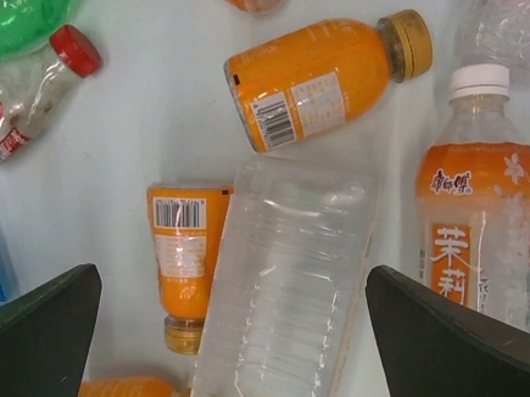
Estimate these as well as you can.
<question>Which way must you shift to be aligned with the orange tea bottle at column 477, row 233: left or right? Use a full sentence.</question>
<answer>To grasp the orange tea bottle at column 477, row 233, the jaws have to slide right.</answer>
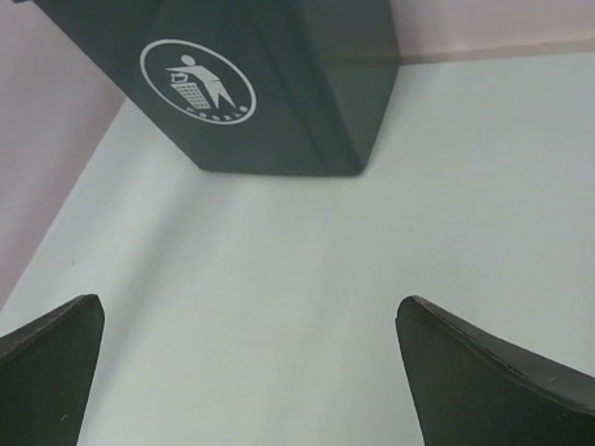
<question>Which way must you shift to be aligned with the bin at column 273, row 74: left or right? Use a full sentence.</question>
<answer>To grasp the bin at column 273, row 74, the jaws have to slide right.</answer>
